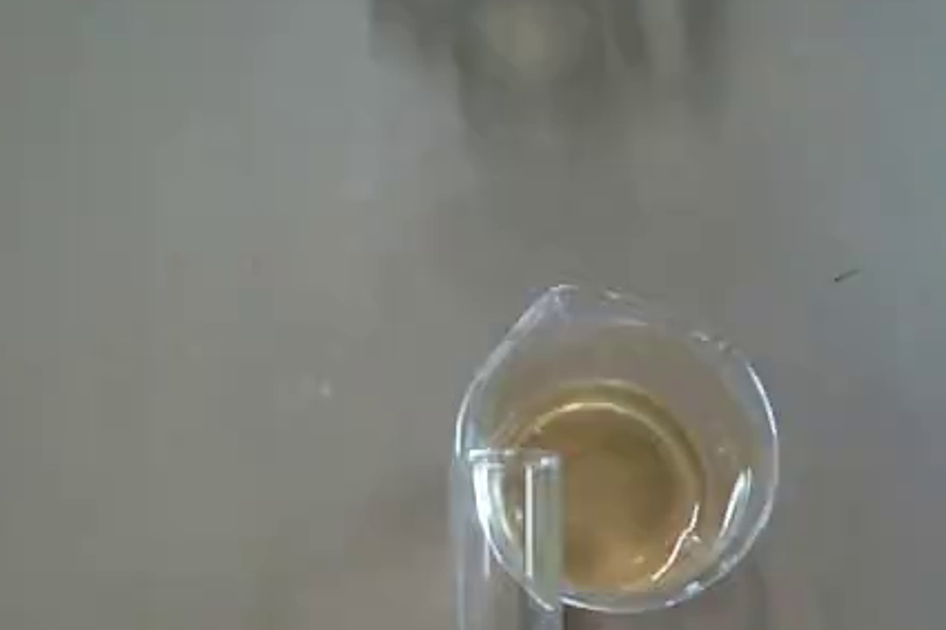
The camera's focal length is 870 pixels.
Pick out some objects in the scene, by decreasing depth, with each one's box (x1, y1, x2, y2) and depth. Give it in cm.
1. brown liquid: [503, 381, 719, 592], 29.0 cm
2. clear glass beaker: [454, 285, 779, 612], 28.1 cm

